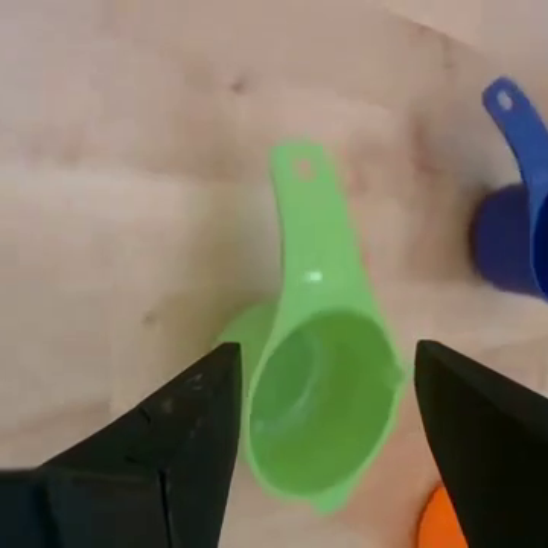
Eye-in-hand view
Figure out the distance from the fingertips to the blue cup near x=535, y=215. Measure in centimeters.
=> 21.2 cm
